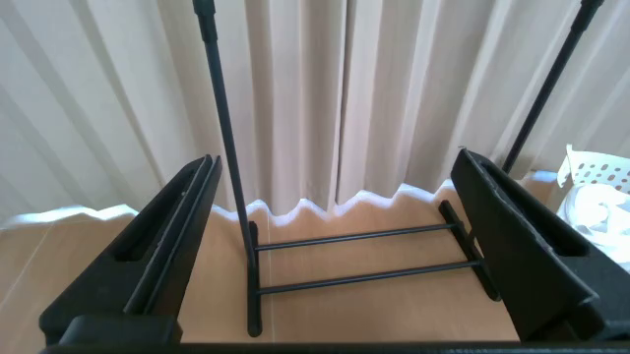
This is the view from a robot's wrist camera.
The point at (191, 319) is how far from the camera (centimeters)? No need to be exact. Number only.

97

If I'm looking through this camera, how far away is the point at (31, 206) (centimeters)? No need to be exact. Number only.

120

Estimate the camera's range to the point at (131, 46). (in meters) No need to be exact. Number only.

0.85

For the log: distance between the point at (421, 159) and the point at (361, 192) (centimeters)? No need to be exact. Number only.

27

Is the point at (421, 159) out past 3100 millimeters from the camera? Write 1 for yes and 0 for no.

0

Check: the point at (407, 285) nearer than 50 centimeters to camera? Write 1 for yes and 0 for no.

0

